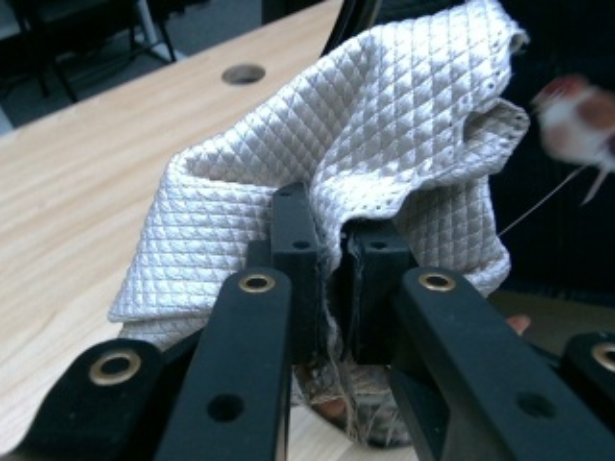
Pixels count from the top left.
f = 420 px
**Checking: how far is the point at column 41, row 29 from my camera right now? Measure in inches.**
51.7 inches

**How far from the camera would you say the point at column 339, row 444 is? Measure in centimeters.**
20.8 centimeters

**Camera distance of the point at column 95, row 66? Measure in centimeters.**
182.7 centimeters

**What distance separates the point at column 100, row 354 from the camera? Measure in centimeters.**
6.2 centimeters

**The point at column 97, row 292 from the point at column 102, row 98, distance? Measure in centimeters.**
26.2 centimeters

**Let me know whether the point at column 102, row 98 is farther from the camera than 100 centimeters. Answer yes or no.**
No

